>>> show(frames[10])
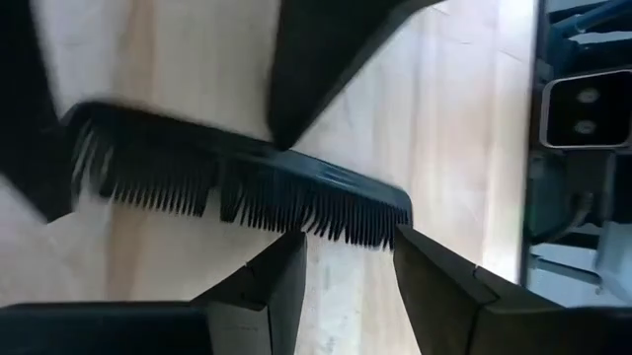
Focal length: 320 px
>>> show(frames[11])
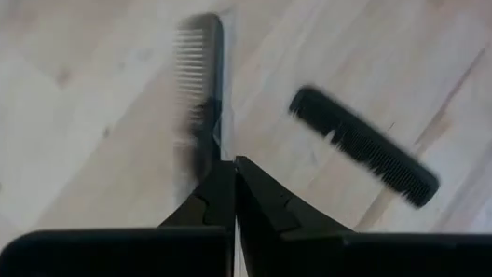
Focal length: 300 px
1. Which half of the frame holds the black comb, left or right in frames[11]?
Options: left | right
right
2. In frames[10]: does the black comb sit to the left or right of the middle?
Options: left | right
left
